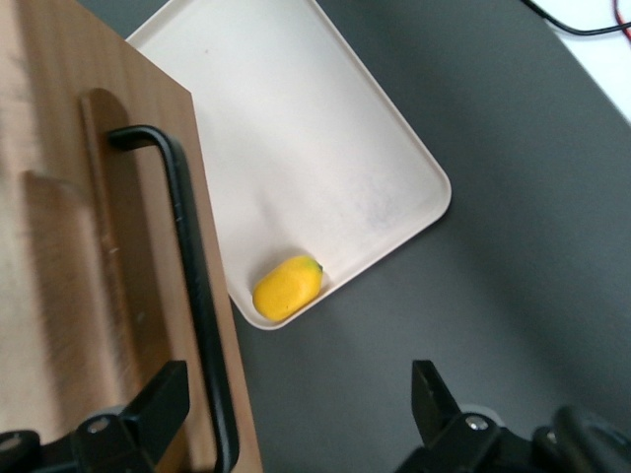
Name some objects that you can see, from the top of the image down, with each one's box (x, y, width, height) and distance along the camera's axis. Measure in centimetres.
white tray: [128, 0, 323, 329]; 42.2 cm
yellow mango: [252, 255, 70, 66]; 38.2 cm

